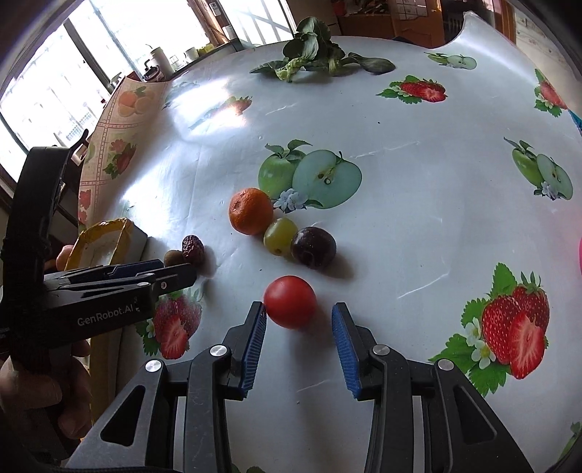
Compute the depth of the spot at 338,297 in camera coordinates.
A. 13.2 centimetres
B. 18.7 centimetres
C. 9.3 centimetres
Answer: A. 13.2 centimetres
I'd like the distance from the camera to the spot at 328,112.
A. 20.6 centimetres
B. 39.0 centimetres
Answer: A. 20.6 centimetres
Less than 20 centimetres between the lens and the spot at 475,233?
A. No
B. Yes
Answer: B. Yes
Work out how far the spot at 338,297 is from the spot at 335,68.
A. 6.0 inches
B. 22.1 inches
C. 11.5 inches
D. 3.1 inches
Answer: C. 11.5 inches
